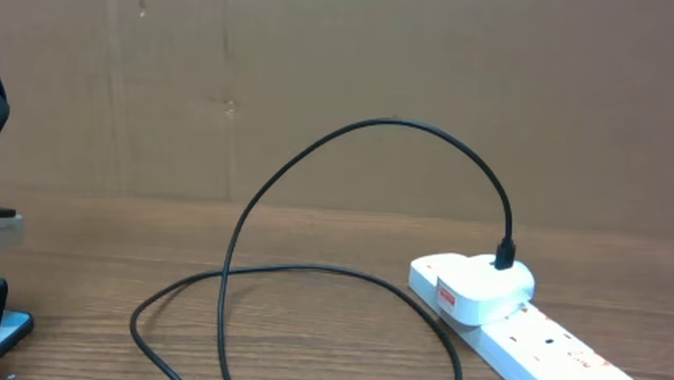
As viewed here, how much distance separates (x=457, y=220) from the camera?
0.623m

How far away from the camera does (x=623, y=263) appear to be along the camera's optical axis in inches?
21.63

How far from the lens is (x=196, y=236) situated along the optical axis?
550 millimetres

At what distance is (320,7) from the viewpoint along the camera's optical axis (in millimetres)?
562

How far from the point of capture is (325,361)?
37.5cm

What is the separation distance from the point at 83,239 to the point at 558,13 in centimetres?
54.4

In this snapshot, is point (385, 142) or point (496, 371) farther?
point (385, 142)

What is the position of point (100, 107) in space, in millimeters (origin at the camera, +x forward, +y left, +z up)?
(615, 291, 102)

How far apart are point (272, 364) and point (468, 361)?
0.145 m

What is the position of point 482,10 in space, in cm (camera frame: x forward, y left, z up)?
(55.4, -14.5, 18.2)

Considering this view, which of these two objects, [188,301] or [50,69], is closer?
[188,301]

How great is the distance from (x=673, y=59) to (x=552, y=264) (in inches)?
9.36

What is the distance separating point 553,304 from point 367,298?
16.3 cm

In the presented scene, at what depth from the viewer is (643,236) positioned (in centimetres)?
61.0

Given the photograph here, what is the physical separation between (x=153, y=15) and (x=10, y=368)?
0.401m

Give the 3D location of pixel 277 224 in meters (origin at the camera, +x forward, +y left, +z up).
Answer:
(0.589, 0.070, -0.041)

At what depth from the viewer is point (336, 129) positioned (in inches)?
23.82

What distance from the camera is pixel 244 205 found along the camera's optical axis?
635 millimetres

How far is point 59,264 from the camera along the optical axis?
47.9 centimetres

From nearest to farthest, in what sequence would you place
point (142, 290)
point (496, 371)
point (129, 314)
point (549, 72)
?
point (496, 371) → point (129, 314) → point (142, 290) → point (549, 72)

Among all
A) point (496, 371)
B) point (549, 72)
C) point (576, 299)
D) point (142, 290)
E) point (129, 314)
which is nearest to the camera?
point (496, 371)

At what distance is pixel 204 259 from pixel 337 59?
0.261m

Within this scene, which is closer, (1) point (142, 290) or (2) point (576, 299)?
(1) point (142, 290)
